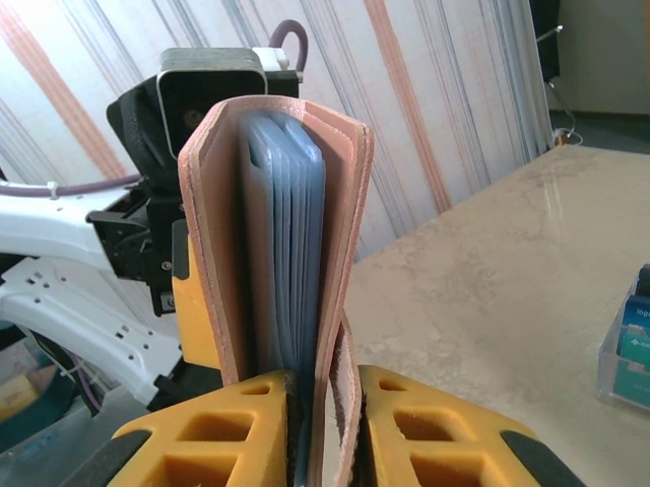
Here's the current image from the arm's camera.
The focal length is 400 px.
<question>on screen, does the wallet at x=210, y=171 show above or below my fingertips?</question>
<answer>The wallet at x=210, y=171 appears above the fingertips in the 2D image.</answer>
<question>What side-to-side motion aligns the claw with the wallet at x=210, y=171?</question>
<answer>Roughly 21 millimeters left.</answer>
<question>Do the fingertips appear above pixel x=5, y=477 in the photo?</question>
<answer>Yes.</answer>
